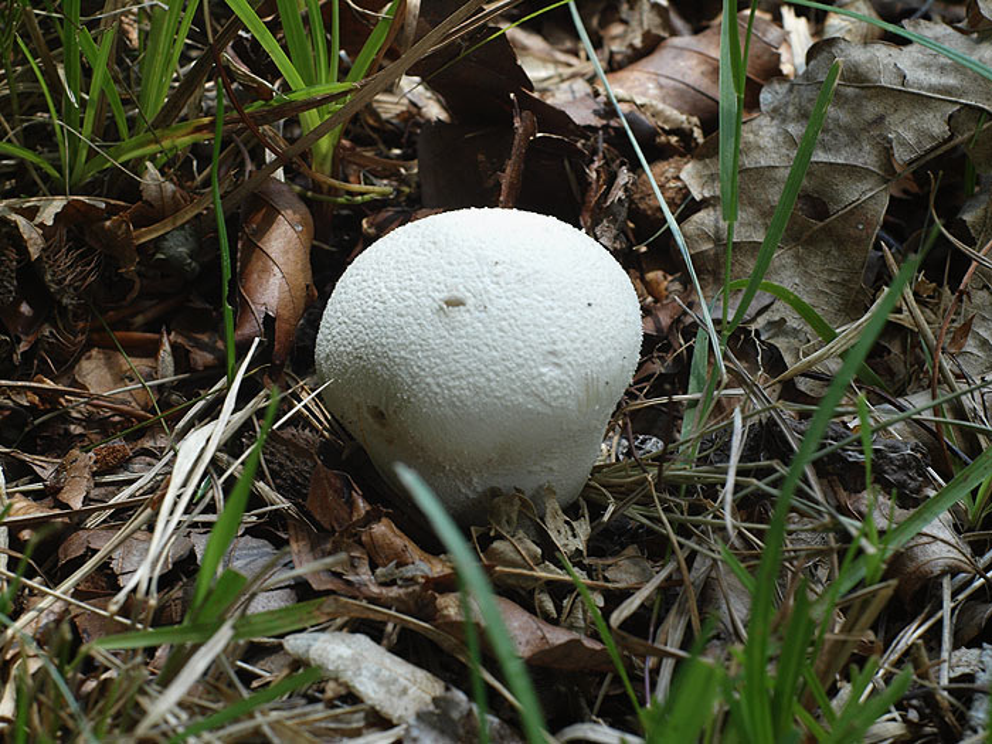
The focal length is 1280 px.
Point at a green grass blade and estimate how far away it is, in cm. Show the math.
Pixel: (780, 516)
Edge pixels: (754, 741), (907, 261)
Span in pixels = √((907 - 754)² + (741 - 261)²) = 504 px
True span ≈ 7.0 cm
Distance from the camera = focal length × true span / span in pixels = 1280 × 7.0 / 504 = 17.8 cm
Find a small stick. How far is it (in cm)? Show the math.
Pixel: (516, 156)
Edge pixels: (506, 209), (526, 111)
Span in pixels = √((526 - 506)² + (209 - 111)²) = 100 px
True span ≈ 2.2 cm
Distance from the camera = focal length × true span / span in pixels = 1280 × 2.2 / 100 = 28.2 cm
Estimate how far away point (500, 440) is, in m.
0.216
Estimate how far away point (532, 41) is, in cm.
36.6
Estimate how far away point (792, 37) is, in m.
0.347
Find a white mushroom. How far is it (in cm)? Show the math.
Pixel: (481, 354)
Edge pixels: (316, 360), (639, 346)
Span in pixels = √((639 - 316)² + (360 - 346)²) = 323 px
True span ≈ 5.5 cm
Distance from the camera = focal length × true span / span in pixels = 1280 × 5.5 / 323 = 21.8 cm
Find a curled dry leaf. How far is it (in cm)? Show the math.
Pixel: (274, 267)
Edge pixels: (272, 362), (278, 182)
Span in pixels = √((278 - 272)² + (362 - 182)²) = 180 px
True span ≈ 3.7 cm
Distance from the camera = focal length × true span / span in pixels = 1280 × 3.7 / 180 = 26.3 cm
